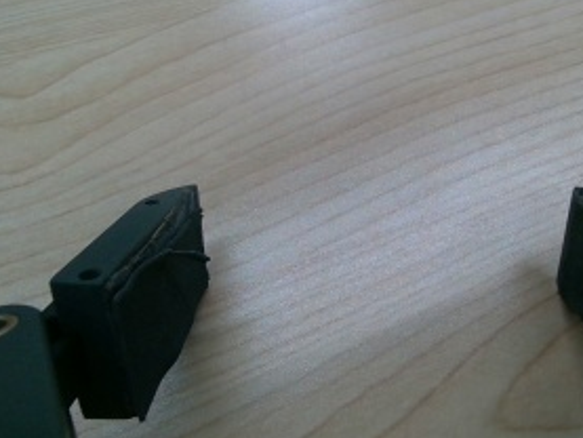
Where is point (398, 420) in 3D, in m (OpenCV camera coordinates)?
(0.021, 0.039, 0.089)

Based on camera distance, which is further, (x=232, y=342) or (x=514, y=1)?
(x=514, y=1)

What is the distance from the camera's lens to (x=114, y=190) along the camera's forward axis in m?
0.117

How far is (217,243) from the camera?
0.108m

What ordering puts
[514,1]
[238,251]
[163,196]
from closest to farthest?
[163,196], [238,251], [514,1]

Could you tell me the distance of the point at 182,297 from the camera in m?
0.083

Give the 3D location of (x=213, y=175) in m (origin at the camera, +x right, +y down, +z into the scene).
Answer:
(-0.019, -0.011, 0.116)

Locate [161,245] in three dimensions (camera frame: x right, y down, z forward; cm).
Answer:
(-2.1, 0.4, 7.5)

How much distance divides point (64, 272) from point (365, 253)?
0.201 ft

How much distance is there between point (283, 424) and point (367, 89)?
0.280 ft

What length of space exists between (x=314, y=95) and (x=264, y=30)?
0.096 feet

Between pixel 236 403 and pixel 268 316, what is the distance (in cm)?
1.8

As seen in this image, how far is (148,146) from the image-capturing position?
122mm

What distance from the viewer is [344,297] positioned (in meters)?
0.100

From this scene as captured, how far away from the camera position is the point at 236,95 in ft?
0.414

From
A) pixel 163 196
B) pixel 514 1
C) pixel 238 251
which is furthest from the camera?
pixel 514 1

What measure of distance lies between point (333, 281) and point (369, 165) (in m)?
0.031

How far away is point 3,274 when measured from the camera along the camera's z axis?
0.363ft

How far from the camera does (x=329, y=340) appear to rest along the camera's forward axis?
0.097m

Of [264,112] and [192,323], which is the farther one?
[264,112]

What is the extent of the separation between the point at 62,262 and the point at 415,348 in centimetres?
8.2

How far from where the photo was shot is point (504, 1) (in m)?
0.133

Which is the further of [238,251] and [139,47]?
[139,47]
